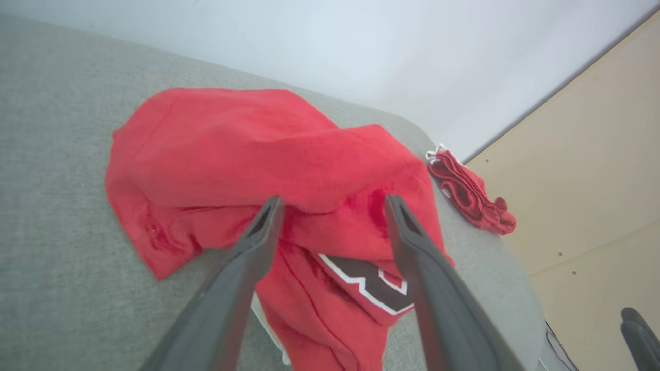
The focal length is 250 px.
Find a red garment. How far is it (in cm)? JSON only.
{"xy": [487, 214], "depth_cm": 37.6}
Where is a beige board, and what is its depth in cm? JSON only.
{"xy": [546, 175], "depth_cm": 88.8}
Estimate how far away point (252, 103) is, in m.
0.151
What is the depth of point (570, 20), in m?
0.671
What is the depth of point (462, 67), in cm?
69.0
